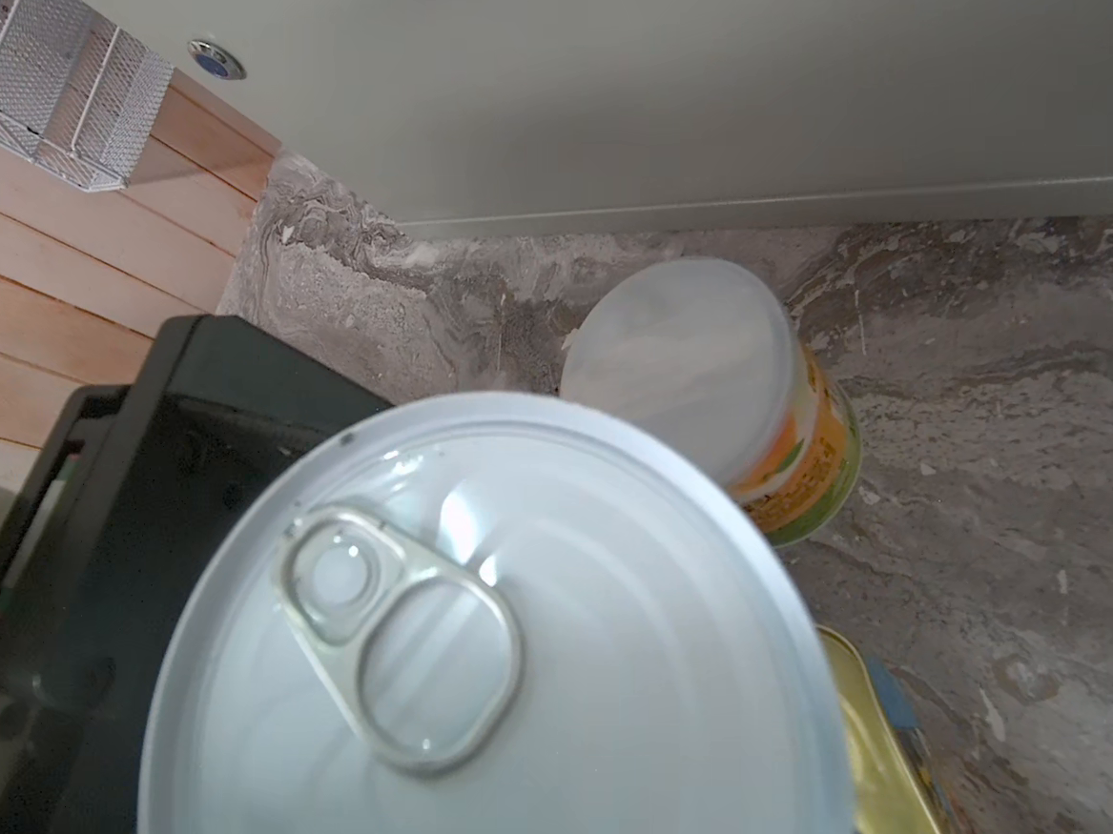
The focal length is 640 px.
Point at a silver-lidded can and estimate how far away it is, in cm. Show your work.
Pixel: (499, 732)
Edges: (156, 689), (834, 689)
Apparent size = 834 - 156 = 678 px
True size: about 7.4 cm
Depth = focal length * true size / apparent size = 640 * 7.4 / 678 = 7.0 cm
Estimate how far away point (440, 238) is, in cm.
44.6
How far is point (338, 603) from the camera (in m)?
0.077
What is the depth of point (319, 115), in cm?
33.6
